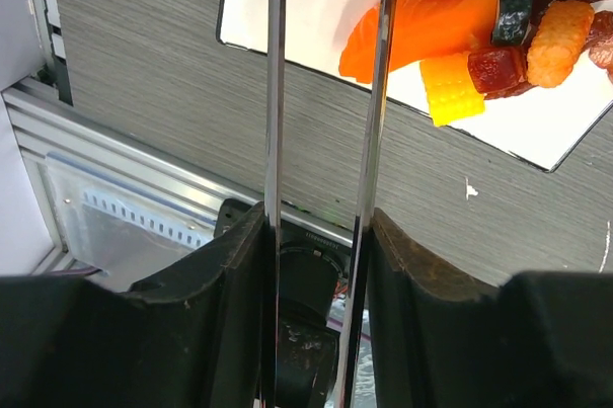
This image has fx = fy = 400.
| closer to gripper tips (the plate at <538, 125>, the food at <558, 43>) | food |
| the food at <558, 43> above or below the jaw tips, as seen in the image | above |
